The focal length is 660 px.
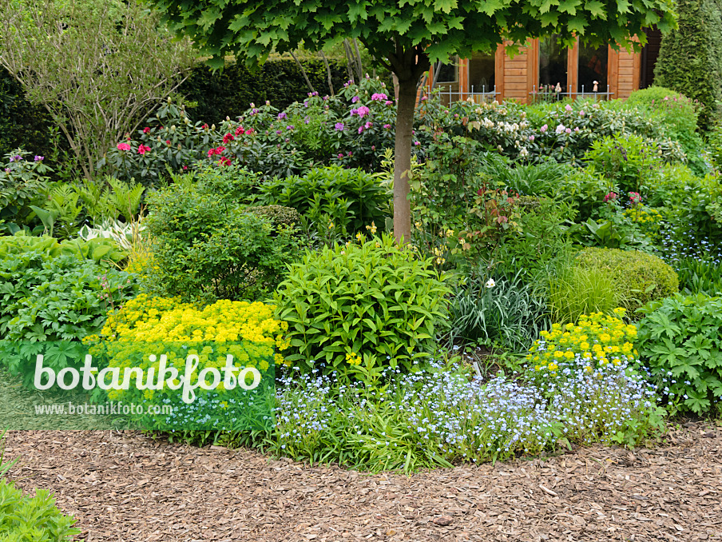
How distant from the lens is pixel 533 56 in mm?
14381

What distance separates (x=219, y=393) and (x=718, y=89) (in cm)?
1357

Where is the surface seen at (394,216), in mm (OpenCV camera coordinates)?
(282, -455, 5518)

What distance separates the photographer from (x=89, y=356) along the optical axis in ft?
14.2

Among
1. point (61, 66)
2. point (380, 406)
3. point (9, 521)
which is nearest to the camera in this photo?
point (9, 521)

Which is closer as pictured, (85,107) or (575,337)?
(575,337)

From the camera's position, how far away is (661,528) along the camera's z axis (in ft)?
9.61

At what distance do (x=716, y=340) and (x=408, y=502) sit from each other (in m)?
2.29

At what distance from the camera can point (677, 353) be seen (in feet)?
13.4

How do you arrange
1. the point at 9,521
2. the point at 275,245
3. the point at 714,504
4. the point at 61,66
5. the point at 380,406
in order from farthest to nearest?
the point at 61,66 → the point at 275,245 → the point at 380,406 → the point at 714,504 → the point at 9,521

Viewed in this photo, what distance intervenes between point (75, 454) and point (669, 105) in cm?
1182

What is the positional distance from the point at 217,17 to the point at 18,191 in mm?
4225

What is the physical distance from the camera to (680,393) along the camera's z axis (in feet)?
13.4

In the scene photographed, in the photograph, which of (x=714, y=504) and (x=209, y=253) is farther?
(x=209, y=253)

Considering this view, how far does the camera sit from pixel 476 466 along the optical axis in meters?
3.52

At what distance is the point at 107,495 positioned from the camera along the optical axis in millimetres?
3246

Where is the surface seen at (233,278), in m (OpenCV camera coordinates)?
(-0.94, 0.06, 4.88)

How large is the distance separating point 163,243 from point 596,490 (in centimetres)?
324

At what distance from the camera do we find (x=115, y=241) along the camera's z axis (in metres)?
6.41

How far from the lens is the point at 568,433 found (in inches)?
149

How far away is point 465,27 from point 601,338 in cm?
219

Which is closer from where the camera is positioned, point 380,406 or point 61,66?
point 380,406

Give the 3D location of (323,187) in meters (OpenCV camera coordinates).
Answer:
(-0.38, -0.85, 6.74)
